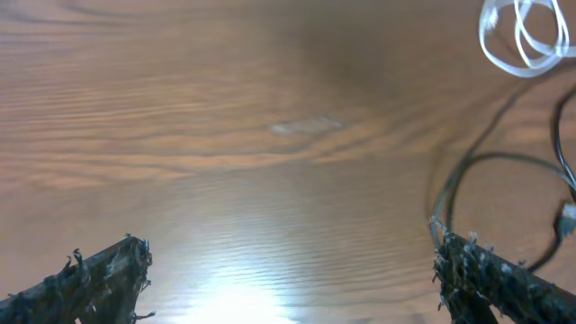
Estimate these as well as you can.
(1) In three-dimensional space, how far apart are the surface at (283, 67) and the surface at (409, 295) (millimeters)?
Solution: 303
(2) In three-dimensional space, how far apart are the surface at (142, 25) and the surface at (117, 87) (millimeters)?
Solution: 86
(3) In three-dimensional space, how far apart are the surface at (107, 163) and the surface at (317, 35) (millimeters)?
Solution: 302
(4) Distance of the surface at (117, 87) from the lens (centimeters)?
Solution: 36.5
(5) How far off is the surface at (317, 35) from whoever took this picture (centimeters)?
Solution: 35.8
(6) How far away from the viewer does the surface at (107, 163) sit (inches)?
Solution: 14.1
